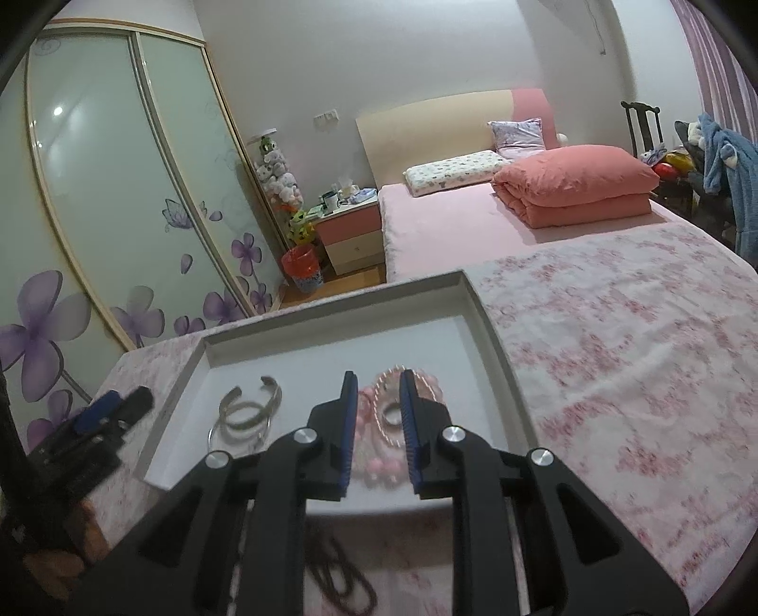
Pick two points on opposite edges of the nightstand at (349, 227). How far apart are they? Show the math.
True size ~ 46.5 cm
Endpoints: (343, 205), (362, 268)
Size in pixels = sqrt((362 - 343)**2 + (268 - 205)**2) = 66 px
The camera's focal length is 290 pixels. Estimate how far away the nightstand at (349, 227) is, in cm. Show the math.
Depth = focal length * true size / size in pixels = 290 * 46.5 / 66 = 204.3 cm
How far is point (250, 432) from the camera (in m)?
0.23
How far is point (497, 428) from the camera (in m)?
0.17
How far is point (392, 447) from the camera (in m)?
0.18
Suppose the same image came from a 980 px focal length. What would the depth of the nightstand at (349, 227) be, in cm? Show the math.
Depth = focal length * true size / size in pixels = 980 * 46.5 / 66 = 690.5 cm
